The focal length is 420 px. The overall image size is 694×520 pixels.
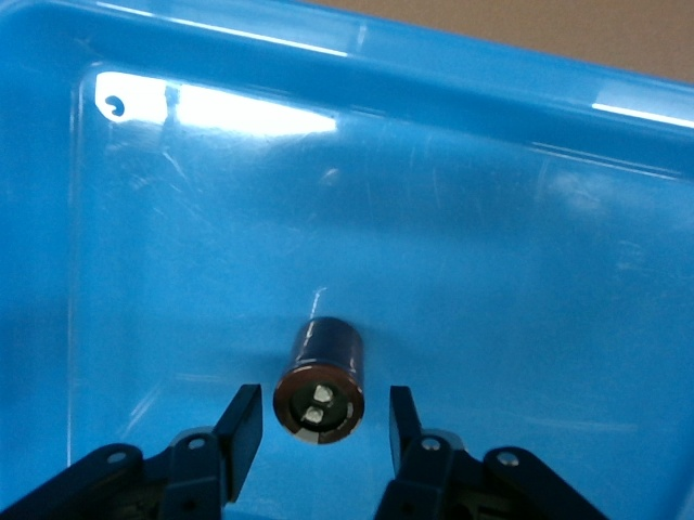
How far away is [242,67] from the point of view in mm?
138

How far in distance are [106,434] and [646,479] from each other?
24.8 cm

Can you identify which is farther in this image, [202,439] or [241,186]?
[241,186]

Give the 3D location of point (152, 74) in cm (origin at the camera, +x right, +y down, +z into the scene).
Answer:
(-7.1, -6.8, 14.9)

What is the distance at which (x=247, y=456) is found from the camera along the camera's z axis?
5.63 inches

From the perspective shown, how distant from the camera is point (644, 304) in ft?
0.56

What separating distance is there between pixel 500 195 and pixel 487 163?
0.044 ft

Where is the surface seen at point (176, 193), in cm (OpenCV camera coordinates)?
(-6.7, -2.8, 16.2)

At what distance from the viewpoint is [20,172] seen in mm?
143

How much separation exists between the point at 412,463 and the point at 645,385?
0.438 feet

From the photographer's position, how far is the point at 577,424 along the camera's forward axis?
0.18 m

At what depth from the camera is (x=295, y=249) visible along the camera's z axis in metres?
0.17

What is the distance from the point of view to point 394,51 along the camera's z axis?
4.75 inches

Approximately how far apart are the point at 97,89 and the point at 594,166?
18.6 cm

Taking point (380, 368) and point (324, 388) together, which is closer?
point (324, 388)

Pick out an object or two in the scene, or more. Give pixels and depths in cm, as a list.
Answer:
- capacitor [325,367]: 13.7 cm
- blue tray [488,217]: 16.2 cm

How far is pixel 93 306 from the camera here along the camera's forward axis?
0.570ft

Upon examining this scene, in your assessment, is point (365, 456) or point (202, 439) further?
point (365, 456)
